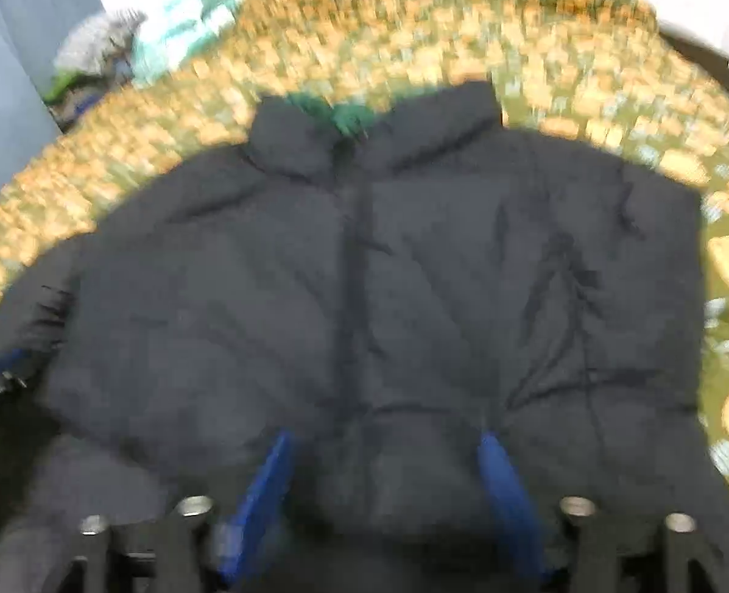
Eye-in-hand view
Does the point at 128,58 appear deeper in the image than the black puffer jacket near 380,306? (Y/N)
Y

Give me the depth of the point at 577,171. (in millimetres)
196mm

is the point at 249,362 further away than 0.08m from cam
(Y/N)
Y

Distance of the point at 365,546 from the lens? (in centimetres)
10.6cm

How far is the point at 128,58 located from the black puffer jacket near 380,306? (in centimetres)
229.3cm

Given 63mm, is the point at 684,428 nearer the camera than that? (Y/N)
N

